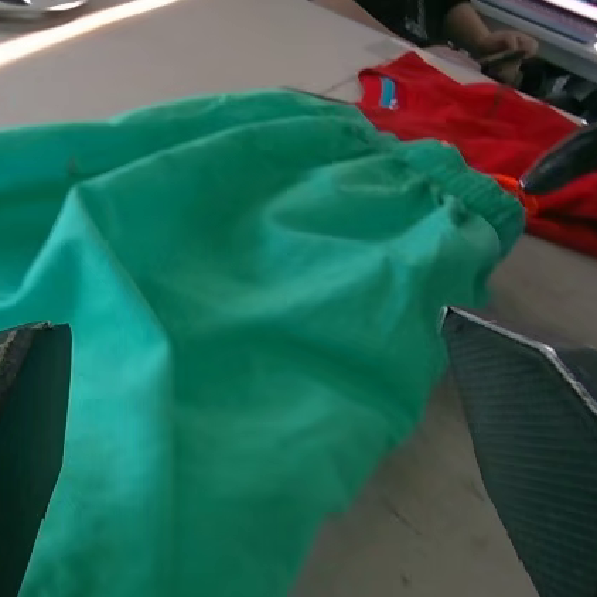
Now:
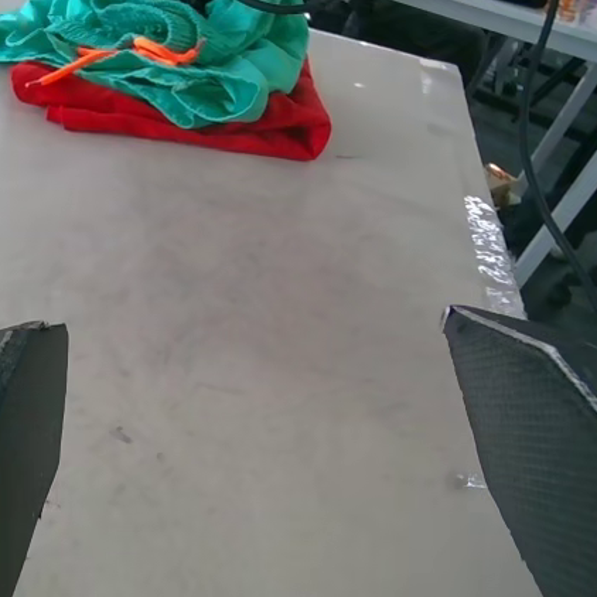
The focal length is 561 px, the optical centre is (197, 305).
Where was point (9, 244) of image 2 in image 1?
hidden
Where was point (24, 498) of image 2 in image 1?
on the gripper
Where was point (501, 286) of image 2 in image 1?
out of view
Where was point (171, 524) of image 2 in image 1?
hidden
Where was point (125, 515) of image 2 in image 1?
hidden
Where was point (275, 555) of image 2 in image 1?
out of view
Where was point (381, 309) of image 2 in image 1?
out of view
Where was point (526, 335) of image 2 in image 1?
on the gripper
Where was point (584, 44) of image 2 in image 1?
out of view
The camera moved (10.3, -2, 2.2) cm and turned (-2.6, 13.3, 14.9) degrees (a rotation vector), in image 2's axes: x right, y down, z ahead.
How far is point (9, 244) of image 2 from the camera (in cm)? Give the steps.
Match in image 1: hidden, so can't triangulate
Depth by eye ≈ 27.2 cm
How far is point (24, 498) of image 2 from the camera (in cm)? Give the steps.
Match in image 1: it moves with the camera, so can't triangulate
Depth by eye ≈ 7.4 cm
